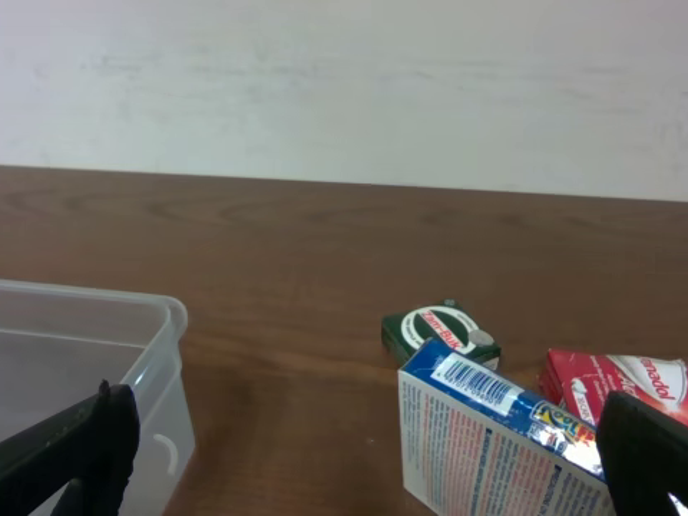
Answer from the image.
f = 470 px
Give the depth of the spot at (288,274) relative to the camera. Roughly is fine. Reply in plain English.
The spot at (288,274) appears at a camera distance of 17 inches.
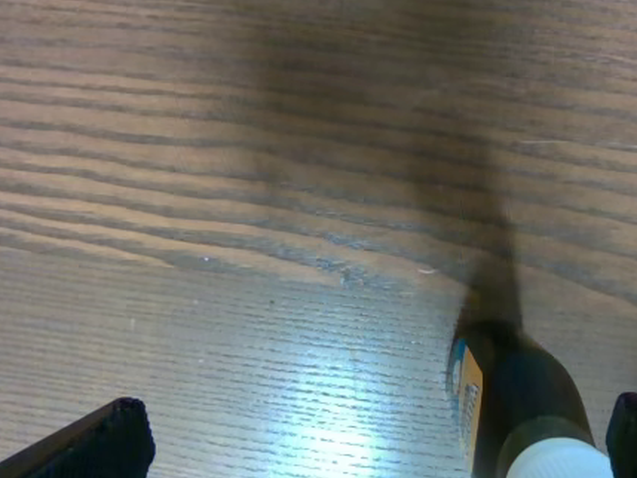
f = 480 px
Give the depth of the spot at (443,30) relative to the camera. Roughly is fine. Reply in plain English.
The spot at (443,30) appears at a camera distance of 8 inches.
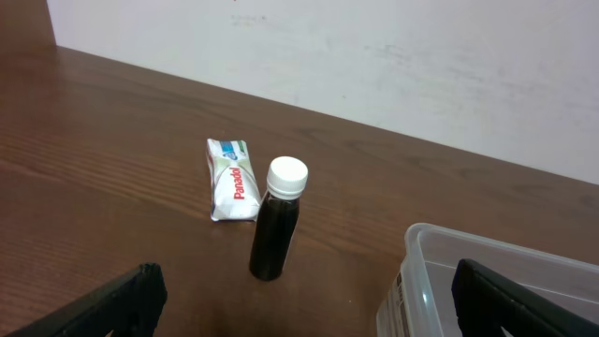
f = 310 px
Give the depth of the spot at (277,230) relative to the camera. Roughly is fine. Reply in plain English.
The spot at (277,230) appears at a camera distance of 9 inches.
